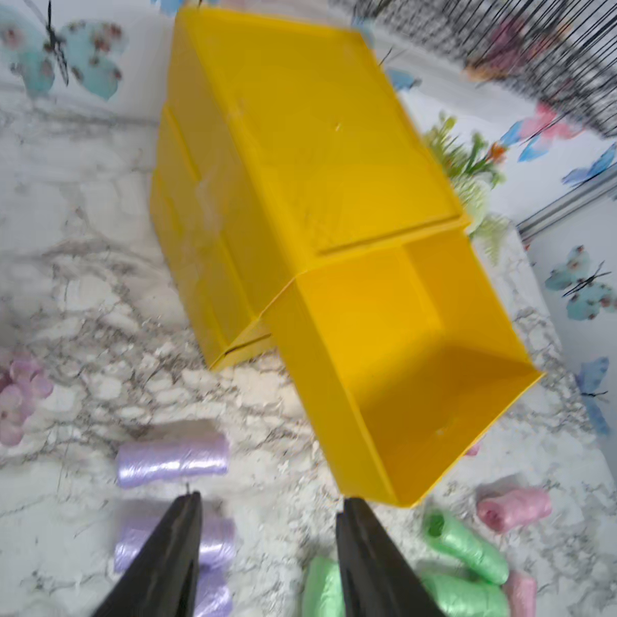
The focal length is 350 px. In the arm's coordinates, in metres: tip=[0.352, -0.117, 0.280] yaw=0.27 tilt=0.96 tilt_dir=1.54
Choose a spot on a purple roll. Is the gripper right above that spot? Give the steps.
Purple roll: at (149, 461)
Going straight down, the gripper lands at: (152, 492)
Offset right in the picture ≈ -0.008 m
Offset up in the picture ≈ 0.024 m
Picture right, in the arm's axes = (cos(yaw), sin(yaw)) = (cos(0.27), sin(0.27)) = (0.964, 0.267)
Picture up, in the arm's axes = (-sin(yaw), cos(yaw)) = (-0.267, 0.964)
Move = offset right × picture right + offset up × picture up = -0.008 × (0.964, 0.267) + 0.024 × (-0.267, 0.964) = (-0.014, 0.021) m
Goal = tip + move = (0.352, -0.117) + (-0.014, 0.021) = (0.338, -0.096) m
Length of the move = √((-0.014)² + 0.021²) = 0.025 m
Lined up (within 0.02 m)? 0.025 ≥ 0.02, so no
